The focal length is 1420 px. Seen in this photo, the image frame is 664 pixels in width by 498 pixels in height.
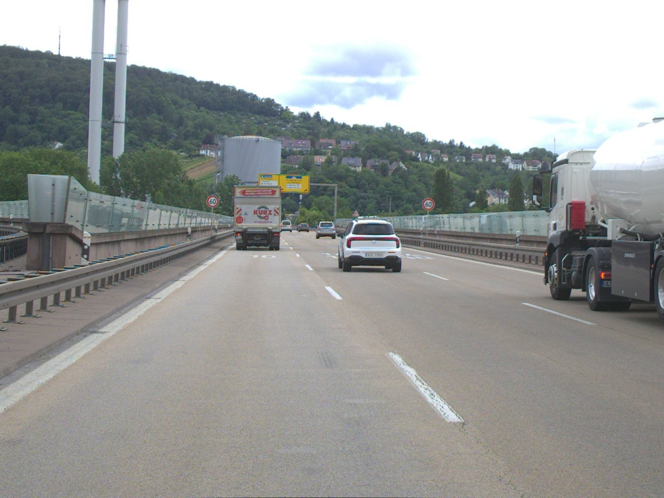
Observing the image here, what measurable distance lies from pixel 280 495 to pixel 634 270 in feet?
57.0

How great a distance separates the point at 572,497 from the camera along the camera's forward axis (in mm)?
7976

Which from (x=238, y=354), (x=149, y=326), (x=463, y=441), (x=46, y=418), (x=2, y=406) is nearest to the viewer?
(x=463, y=441)

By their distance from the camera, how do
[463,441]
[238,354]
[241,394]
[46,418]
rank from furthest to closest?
[238,354]
[241,394]
[46,418]
[463,441]

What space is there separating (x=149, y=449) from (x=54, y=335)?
829cm

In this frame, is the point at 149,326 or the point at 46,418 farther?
the point at 149,326

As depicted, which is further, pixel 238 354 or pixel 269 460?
pixel 238 354

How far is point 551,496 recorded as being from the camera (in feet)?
26.4

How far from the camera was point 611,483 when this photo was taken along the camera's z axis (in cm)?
849

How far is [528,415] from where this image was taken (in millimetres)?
11326

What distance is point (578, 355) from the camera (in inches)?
661

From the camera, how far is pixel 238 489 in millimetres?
8177

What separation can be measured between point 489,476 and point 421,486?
19.3 inches

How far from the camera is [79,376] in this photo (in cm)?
1390

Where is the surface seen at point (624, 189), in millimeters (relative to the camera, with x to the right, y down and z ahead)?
(5133, -1034, 25038)

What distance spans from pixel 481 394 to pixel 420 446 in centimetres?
306

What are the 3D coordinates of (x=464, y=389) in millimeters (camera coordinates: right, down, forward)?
(1224, 1287, 13193)

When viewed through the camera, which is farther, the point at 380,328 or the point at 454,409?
the point at 380,328

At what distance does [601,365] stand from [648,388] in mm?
2104

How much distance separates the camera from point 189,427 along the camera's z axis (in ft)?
35.0

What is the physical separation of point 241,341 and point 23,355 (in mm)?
3880

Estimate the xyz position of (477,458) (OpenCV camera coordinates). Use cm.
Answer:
(95, 136, 931)

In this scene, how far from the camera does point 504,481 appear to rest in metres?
8.48
